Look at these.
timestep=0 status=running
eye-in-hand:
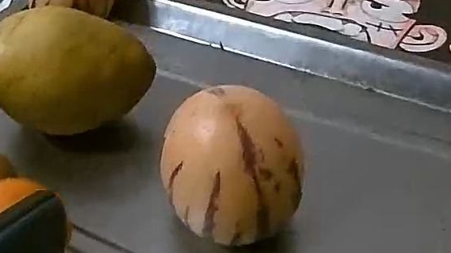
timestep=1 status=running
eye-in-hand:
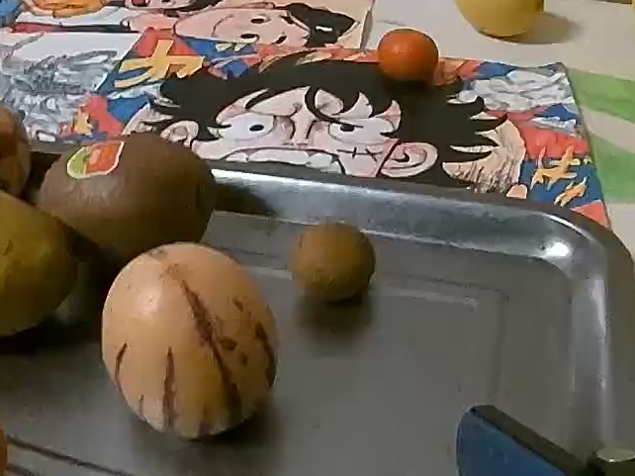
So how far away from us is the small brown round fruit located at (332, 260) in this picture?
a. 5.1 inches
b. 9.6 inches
b
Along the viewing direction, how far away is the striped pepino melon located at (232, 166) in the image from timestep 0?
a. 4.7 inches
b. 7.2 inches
b
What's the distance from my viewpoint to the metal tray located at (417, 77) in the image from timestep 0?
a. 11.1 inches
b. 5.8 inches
a
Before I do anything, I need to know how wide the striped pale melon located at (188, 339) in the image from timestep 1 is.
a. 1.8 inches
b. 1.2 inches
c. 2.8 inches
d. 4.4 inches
a
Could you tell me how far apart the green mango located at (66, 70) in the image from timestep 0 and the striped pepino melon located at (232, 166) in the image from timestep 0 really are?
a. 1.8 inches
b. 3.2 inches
b
